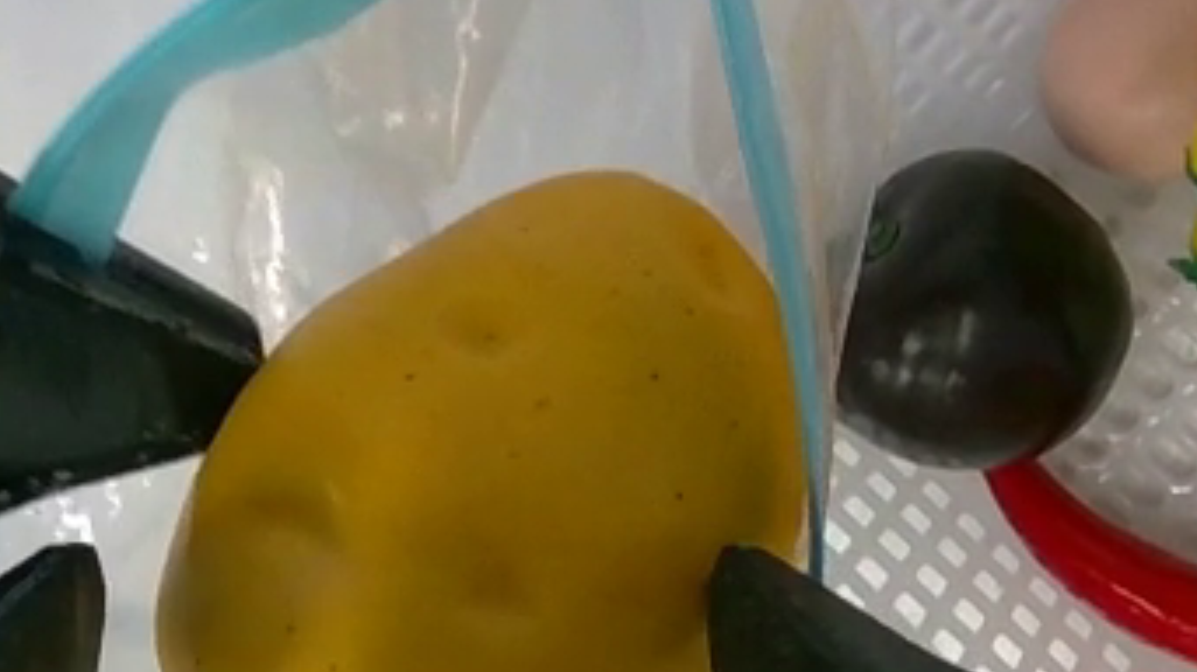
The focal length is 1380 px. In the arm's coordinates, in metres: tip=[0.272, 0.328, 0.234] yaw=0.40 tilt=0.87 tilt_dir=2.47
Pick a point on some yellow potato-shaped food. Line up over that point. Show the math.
Yellow potato-shaped food: at (477, 491)
Where the gripper would land: (400, 582)
Error right in the picture ≈ 0.011 m
Error up in the picture ≈ 0.011 m
Picture right, in the arm's axes = (cos(yaw), sin(yaw)) = (cos(0.40), sin(0.40)) = (0.921, 0.389)
Picture up, in the arm's axes = (-sin(yaw), cos(yaw)) = (-0.389, 0.921)
Move = error right × picture right + error up × picture up = 0.011 × (0.921, 0.389) + 0.011 × (-0.389, 0.921) = (0.006, 0.014) m
New position = tip + move = (0.272, 0.328) + (0.006, 0.014) = (0.278, 0.342) m
Length of the move = √(0.006² + 0.014²) = 0.015 m
Lined up before moving (within 0.02 m)? 0.015 < 0.02, so yes
